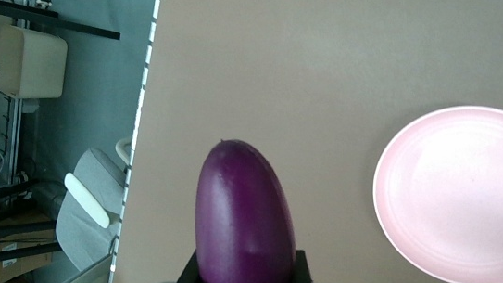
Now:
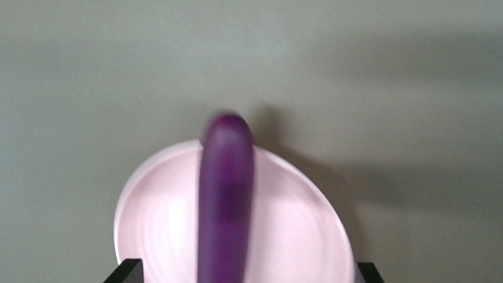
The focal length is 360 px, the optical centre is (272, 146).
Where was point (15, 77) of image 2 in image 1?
[339, 34]
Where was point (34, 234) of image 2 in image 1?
[301, 144]
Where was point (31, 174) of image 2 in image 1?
[319, 103]
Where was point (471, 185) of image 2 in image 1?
out of view
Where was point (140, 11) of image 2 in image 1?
[459, 11]
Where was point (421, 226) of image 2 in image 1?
out of view
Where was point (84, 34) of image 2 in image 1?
[407, 18]
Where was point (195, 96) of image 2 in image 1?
[479, 79]
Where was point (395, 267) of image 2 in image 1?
out of view
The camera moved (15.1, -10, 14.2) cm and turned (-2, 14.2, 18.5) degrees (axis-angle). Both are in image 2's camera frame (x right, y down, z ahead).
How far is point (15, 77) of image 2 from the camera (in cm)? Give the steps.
Same point in image 1: (339, 34)
Lens distortion: small
Without the rotation = (339, 34) rotated by (2, -14.2, -18.5) degrees = (209, 19)
Shift in x = 209 − 15 = 194 px
Pixels from centre = 209 − 272 = -63 px
Depth = (focal length × move right − pixels from centre × move ahead) / shift = (360 × 15.1 − (-63) × 14.2) / 194 = (5436 − (-894.6)) / 194 = 6330.6 / 194 = 32.6 cm
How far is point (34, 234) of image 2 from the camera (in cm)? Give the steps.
Same point in image 1: (301, 144)
Lens distortion: small
Without the rotation = (301, 144) rotated by (2, -14.2, -18.5) degrees = (208, 137)
Shift in x = 208 − 34 = 174 px
Pixels from centre = 208 − 272 = -64 px
Depth = (focal length × move right − pixels from centre × move ahead) / shift = (360 × 15.1 − (-64) × 14.2) / 174 = (5436 − (-908.8)) / 174 = 6344.8 / 174 = 36.5 cm
